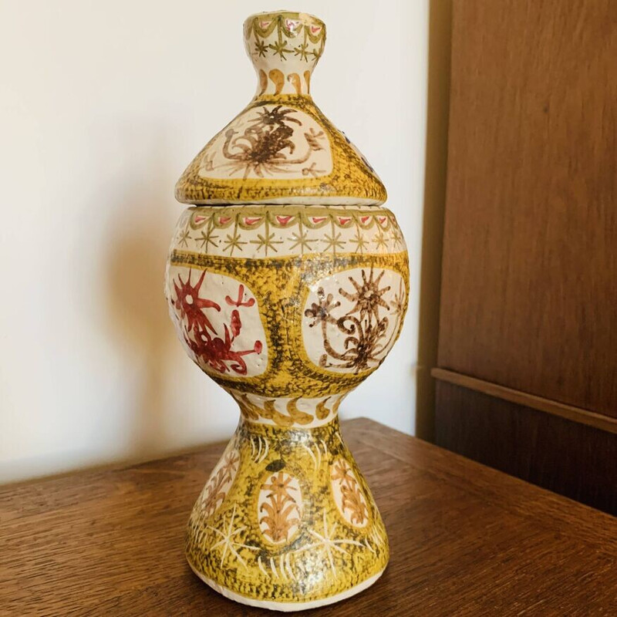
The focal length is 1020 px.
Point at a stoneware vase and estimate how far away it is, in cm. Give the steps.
Location: (286, 331)
Edges: (281, 11), (291, 608)
Apparent span = √((291 - 281)² + (608 - 11)²) = 597 px
True span ≈ 39.0 cm
Depth = focal length × true span / apparent span = 1020 × 39.0 / 597 = 66.6 cm
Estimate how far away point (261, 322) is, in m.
0.638
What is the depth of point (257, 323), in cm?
63.9
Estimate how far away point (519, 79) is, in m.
0.972
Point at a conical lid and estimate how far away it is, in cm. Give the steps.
Location: (281, 131)
Edges: (276, 202), (288, 12)
Apparent span = √((288 - 276)² + (202 - 12)²) = 190 px
True span ≈ 12.3 cm
Depth = focal length × true span / apparent span = 1020 × 12.3 / 190 = 66.0 cm
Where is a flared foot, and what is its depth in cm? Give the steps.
Location: (286, 520)
Edges: (200, 497), (386, 547)
Apparent span = √((386 - 200)² + (547 - 497)²) = 193 px
True span ≈ 13.0 cm
Depth = focal length × true span / apparent span = 1020 × 13.0 / 193 = 68.7 cm
